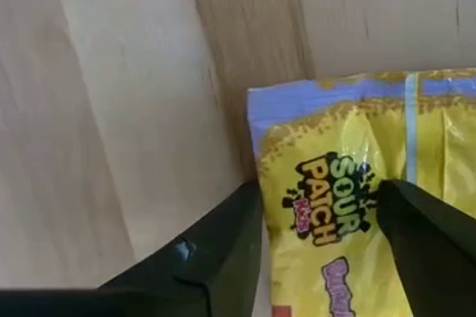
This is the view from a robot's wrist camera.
In gripper coordinates, the offset from the fingertips to the yellow square packet @ (x=452, y=163) is 2.8 centimetres to the right, 1.3 centimetres up and 0.2 centimetres back.
